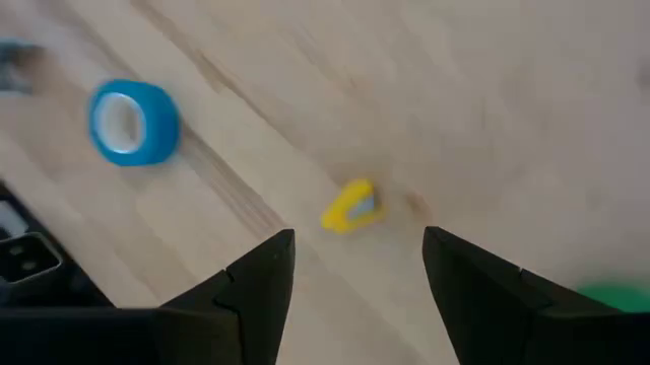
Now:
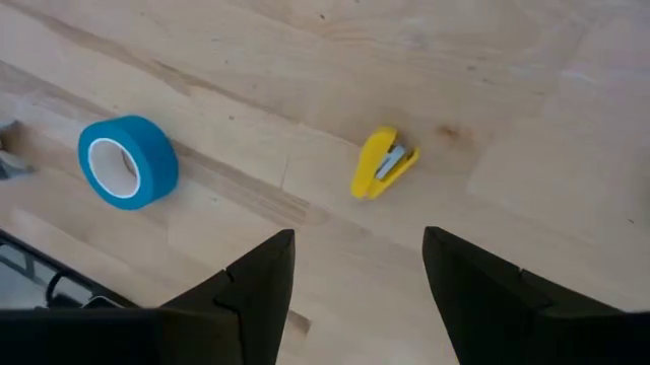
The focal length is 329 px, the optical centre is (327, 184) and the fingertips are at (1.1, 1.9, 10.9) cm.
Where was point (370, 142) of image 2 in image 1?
[349, 186]
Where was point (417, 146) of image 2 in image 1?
[385, 205]
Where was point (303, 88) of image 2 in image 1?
[311, 123]
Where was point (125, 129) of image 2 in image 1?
[147, 95]
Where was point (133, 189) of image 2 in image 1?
[127, 147]
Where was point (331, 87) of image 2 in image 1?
[334, 132]
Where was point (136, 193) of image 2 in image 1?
[128, 152]
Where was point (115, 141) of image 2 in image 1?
[133, 101]
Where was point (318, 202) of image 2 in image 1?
[289, 220]
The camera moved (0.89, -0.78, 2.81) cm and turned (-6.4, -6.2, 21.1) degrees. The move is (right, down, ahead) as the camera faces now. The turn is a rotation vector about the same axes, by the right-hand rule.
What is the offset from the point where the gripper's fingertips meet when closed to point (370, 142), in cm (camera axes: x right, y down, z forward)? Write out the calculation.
In image 1: (349, 186)
Lens distortion: small
With the camera's turn undone = (349, 186) rotated by (6.4, 6.2, -21.1) degrees = (377, 135)
Disparity in x = 377 - 370 = 7 px, too small to triangulate
Estimated depth ≈ 16.6 cm
Right of the camera = (x - centre x) · depth / focal length = (370 - 327) · 16.6 / 329 = 2.2 cm
Down from the camera = (y - centre y) · depth / focal length = (142 - 184) · 16.6 / 329 = -2.1 cm
From the fingertips = (right, down, depth) - fingertips = (2.2, -2.1, 16.6) - (1.1, 1.9, 10.9) = (1.1, -4.0, 5.7) cm
Would closing now pinch that exact spot? no
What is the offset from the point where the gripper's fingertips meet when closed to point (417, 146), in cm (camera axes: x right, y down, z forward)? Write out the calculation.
In image 1: (385, 205)
Lens distortion: small
With the camera's turn undone = (385, 205) rotated by (6.4, 6.2, -21.1) degrees = (419, 140)
Disparity in y = 140 - 146 = -6 px, too small to triangulate
Estimated depth ≈ 17.5 cm
Right of the camera = (x - centre x) · depth / focal length = (417 - 327) · 17.5 / 329 = 4.8 cm
Down from the camera = (y - centre y) · depth / focal length = (146 - 184) · 17.5 / 329 = -2.0 cm
From the fingertips = (right, down, depth) - fingertips = (4.8, -2.0, 17.5) - (1.1, 1.9, 10.9) = (3.7, -3.9, 6.6) cm
Would closing now pinch that exact spot? no
